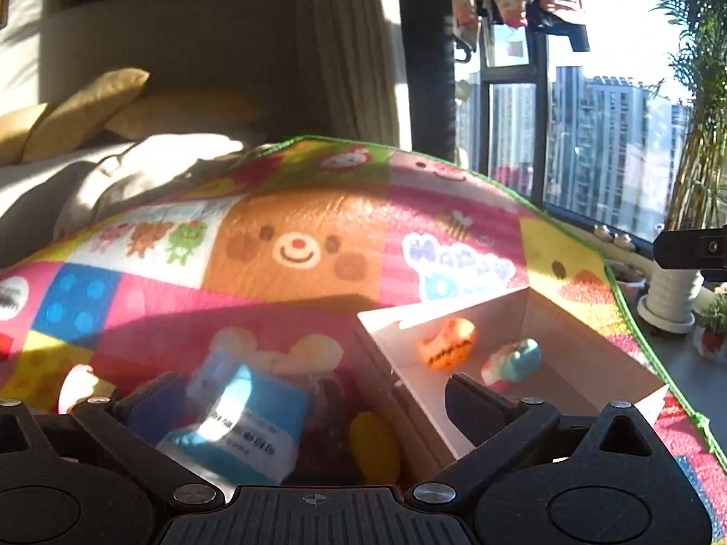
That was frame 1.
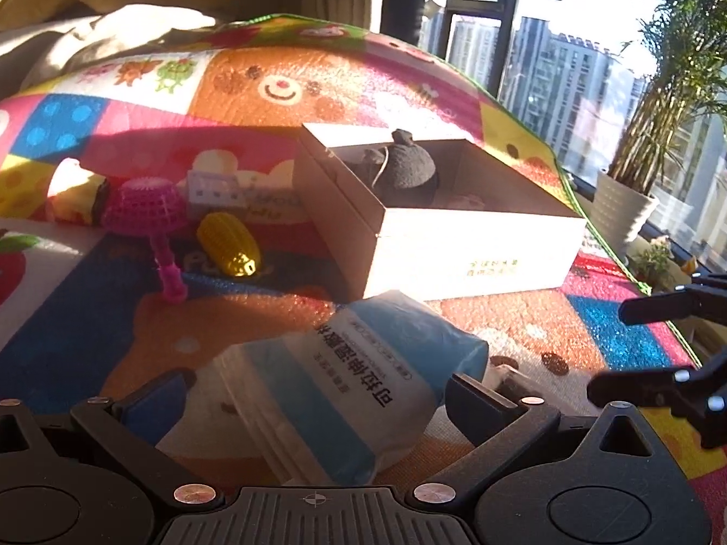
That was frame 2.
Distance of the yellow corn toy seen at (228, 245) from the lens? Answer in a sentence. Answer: The camera is 0.270 m from the yellow corn toy seen at (228, 245).
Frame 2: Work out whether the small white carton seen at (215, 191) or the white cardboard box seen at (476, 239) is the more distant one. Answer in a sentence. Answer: The small white carton is further away.
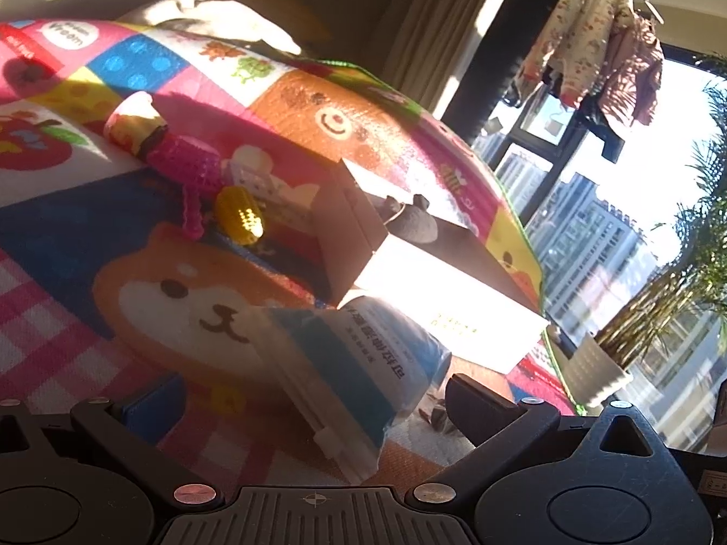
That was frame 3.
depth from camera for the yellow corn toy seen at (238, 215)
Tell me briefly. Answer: Depth: 0.286 m.
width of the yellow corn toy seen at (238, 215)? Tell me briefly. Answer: About 0.034 m across.
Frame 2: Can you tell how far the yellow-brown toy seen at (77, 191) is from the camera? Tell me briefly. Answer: Approximately 0.279 m.
